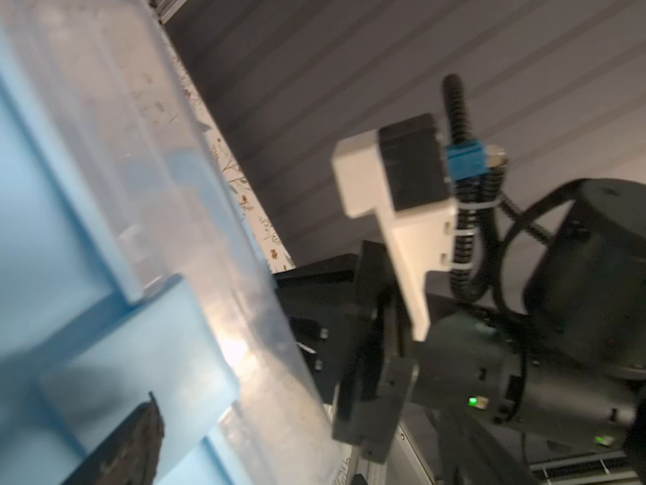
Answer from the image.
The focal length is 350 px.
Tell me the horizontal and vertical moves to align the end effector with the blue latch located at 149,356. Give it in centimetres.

left 4.4 centimetres, then up 0.5 centimetres

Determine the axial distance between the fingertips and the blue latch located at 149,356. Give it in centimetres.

~1.7 centimetres

